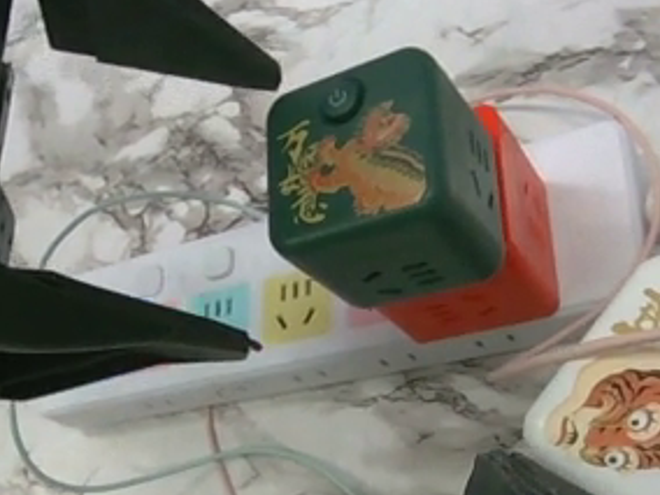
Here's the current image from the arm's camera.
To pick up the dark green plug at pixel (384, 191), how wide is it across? 7.0 centimetres.
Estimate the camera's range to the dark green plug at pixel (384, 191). 25.5 centimetres.
